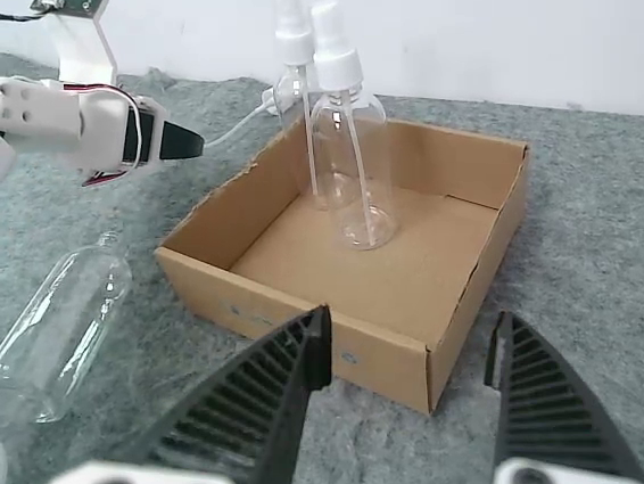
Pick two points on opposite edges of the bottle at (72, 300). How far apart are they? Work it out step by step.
Actual size ≈ 17.0 cm
Endpoints: (10, 423), (107, 232)
Size in the image = √((107 - 10)² + (423 - 232)²) = 214 px
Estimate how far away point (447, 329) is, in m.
0.278
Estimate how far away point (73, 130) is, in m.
0.286
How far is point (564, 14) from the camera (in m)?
0.487
